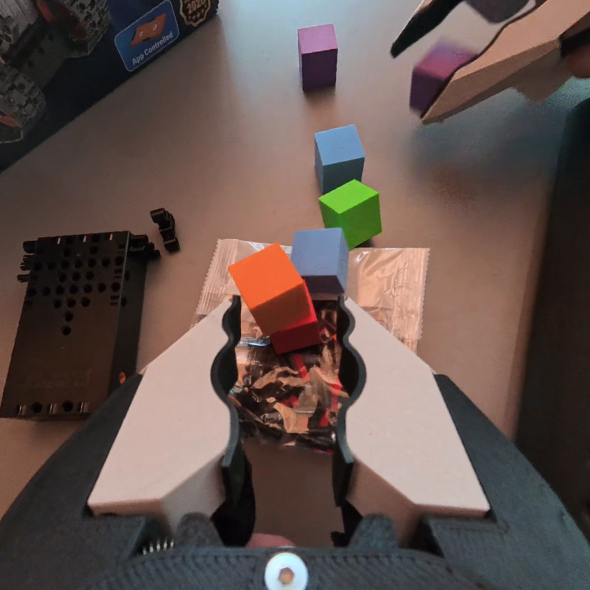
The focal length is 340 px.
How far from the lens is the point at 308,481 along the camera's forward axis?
16.3 cm

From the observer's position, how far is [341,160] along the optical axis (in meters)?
0.213

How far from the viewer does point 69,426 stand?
182 mm

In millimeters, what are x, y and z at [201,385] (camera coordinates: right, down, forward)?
(-24, 24, 86)

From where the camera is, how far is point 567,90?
25.6 centimetres

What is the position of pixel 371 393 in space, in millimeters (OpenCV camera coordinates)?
(19, 26, 84)

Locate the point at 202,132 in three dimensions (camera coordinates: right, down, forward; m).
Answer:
(-0.067, -0.114, 0.266)

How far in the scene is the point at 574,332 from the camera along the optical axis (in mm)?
168

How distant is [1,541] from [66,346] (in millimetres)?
145

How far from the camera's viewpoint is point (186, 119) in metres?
0.273

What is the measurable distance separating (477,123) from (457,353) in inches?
6.42

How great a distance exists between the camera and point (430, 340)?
0.190m

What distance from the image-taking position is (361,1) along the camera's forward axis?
0.311 m

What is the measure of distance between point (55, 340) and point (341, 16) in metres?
0.319

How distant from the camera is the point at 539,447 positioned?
151mm
